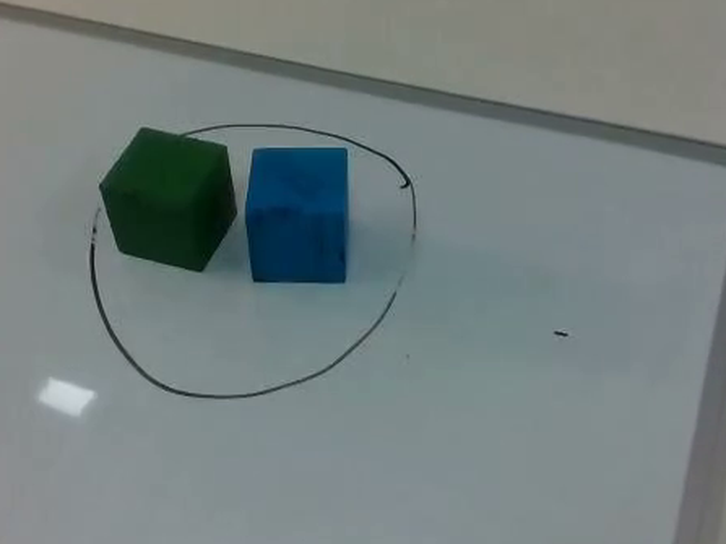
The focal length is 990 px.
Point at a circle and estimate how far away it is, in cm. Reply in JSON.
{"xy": [215, 335], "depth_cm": 50.4}
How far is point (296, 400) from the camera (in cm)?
47.6
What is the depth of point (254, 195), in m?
0.49
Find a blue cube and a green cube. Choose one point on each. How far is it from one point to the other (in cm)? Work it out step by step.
Blue cube: at (298, 185), depth ≈ 49.3 cm
Green cube: at (168, 197), depth ≈ 49.4 cm
Gap across the image ≈ 6.5 cm
Depth gap = 49.4 − 49.3 = 0.1 cm
Straight-line distance = √(gap across the image² + depth gap²) = √(6.5² + 0.1²) = 6.5 cm
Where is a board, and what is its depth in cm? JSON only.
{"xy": [367, 497], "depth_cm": 44.0}
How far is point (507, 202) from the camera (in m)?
0.56
